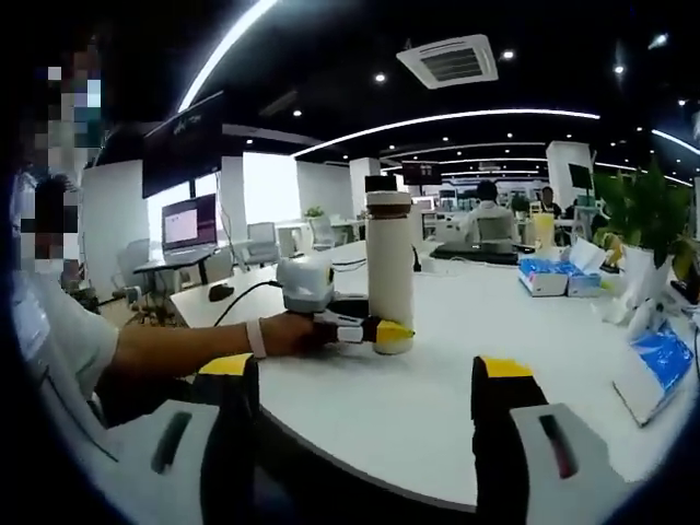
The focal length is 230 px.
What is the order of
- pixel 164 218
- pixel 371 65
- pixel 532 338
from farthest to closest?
pixel 371 65 → pixel 164 218 → pixel 532 338

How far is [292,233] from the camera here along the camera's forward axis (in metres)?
4.816

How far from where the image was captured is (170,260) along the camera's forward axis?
0.674 m

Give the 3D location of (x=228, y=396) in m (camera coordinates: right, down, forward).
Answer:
(-0.050, 0.053, 0.063)

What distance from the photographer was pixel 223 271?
2481mm

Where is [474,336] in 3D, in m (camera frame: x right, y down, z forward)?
(0.184, 0.135, 0.332)

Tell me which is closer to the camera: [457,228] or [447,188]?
[457,228]

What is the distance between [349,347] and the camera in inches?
13.77

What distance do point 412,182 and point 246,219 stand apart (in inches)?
143.78

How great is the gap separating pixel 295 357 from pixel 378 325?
0.481 ft

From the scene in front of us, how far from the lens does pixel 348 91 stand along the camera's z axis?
299.3cm

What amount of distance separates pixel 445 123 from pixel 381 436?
17.475ft

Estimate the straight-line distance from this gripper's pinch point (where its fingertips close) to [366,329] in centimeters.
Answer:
16.5

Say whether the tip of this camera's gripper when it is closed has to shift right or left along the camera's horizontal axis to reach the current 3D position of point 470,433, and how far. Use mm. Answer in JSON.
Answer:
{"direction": "right", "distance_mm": 96}

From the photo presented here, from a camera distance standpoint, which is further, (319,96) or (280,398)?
(319,96)

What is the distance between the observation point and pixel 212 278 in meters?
2.406

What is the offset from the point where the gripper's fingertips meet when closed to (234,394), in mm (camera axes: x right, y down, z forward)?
(-59, -3, -63)

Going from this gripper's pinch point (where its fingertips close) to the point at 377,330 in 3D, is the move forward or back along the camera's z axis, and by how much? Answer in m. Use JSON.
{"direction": "forward", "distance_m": 0.158}

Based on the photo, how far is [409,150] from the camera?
18.240 ft

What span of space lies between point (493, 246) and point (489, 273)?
283 millimetres

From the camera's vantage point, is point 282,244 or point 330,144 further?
point 330,144

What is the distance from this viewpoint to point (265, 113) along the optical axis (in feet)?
11.022

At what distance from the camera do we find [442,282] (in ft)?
1.990

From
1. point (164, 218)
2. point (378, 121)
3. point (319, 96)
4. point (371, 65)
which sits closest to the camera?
point (164, 218)

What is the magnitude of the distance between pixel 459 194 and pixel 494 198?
3302 mm

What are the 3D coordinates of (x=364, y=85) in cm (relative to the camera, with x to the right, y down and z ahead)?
(4.1, -257.1, 283.4)

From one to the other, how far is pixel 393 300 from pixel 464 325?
17.0 centimetres
